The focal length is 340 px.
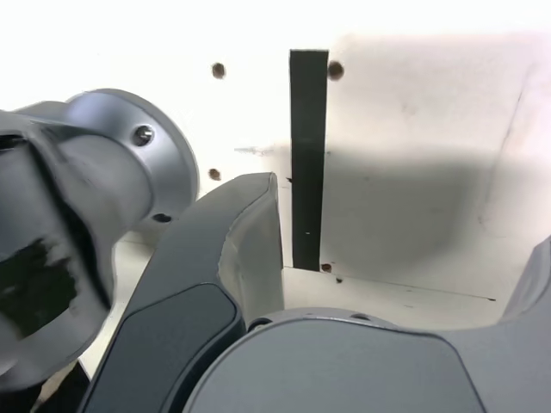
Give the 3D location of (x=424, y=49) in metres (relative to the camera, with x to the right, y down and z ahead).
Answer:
(0.071, -0.074, 0.156)

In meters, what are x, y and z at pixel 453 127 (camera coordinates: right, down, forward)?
(0.093, -0.041, 0.172)

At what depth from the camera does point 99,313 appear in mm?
174

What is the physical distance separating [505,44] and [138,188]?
0.659ft

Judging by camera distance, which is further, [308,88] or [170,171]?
[170,171]

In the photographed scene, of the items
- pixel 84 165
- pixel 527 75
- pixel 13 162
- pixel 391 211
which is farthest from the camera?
pixel 391 211

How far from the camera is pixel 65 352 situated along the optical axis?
157 mm

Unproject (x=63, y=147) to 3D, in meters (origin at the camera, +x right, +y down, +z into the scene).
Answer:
(-0.115, -0.033, 0.182)

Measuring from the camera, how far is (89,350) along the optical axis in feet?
1.345

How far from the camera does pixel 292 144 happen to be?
0.199m

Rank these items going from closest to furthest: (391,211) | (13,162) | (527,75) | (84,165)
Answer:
1. (13,162)
2. (527,75)
3. (84,165)
4. (391,211)

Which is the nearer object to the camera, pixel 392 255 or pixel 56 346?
pixel 56 346

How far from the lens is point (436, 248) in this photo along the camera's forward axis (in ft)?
0.697

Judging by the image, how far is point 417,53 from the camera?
0.158 meters

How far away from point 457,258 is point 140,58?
0.228 m

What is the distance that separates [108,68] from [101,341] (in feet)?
1.057

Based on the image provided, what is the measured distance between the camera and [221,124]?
0.203 meters

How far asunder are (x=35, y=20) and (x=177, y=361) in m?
0.229

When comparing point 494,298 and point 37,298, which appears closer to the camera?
point 37,298

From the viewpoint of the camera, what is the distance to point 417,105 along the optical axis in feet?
0.558

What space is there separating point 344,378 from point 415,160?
159 mm

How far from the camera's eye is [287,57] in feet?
0.568

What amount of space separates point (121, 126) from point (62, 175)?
0.059 m
